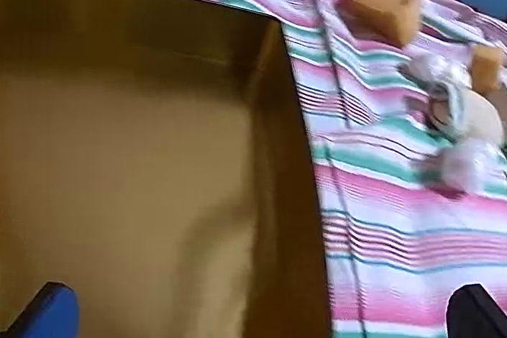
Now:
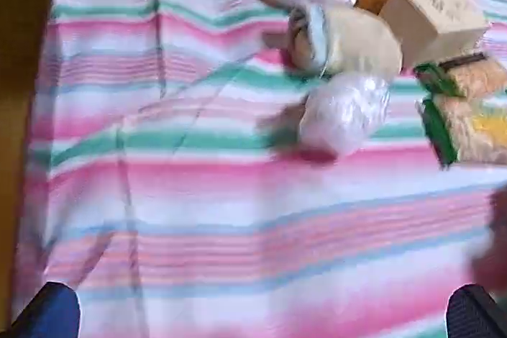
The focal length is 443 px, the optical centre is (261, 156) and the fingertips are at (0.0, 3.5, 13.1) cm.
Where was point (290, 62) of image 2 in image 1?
[429, 124]
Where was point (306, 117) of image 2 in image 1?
[447, 164]
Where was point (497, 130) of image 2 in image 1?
out of view
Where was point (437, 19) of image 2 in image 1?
out of view
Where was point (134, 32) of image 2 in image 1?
[314, 73]
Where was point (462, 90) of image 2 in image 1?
out of view
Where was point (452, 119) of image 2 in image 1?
out of view
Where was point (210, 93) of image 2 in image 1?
[381, 133]
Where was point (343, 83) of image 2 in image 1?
[473, 145]
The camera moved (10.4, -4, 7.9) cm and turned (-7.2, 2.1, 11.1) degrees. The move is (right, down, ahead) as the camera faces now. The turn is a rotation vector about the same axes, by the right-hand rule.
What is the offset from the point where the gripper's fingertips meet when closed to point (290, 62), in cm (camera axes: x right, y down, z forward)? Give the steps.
Match in image 1: (429, 124)
Lens distortion: too large to triangulate
Depth ~ 29.3 cm
Right of the camera = (x - centre x) * depth / focal length = (290 - 261) * 29.3 / 443 = 1.9 cm
Down from the camera = (y - centre y) * depth / focal length = (62 - 156) * 29.3 / 443 = -6.2 cm
Offset = (right, down, depth) - fingertips = (1.9, -6.2, 29.3) - (0.0, 3.5, 13.1) = (1.9, -9.7, 16.2) cm
Between the fingers? no
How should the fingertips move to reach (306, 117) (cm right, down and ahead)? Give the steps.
Match in image 1: (447, 164)
Lens distortion: too large to triangulate
Depth ~ 24.2 cm
Right of the camera = (x - centre x) * depth / focal length = (306 - 261) * 24.2 / 443 = 2.5 cm
Down from the camera = (y - centre y) * depth / focal length = (117 - 156) * 24.2 / 443 = -2.1 cm
Offset = (right, down, depth) - fingertips = (2.5, -2.1, 24.2) - (0.0, 3.5, 13.1) = (2.5, -5.6, 11.1) cm
Between the fingers? no
